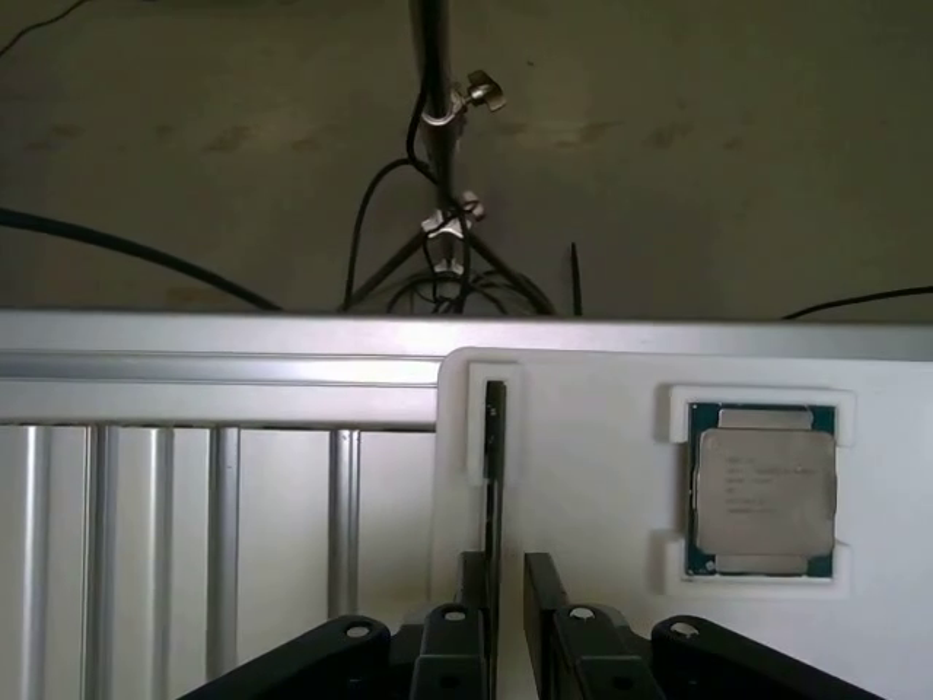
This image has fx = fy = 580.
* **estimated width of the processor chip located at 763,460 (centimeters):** 4
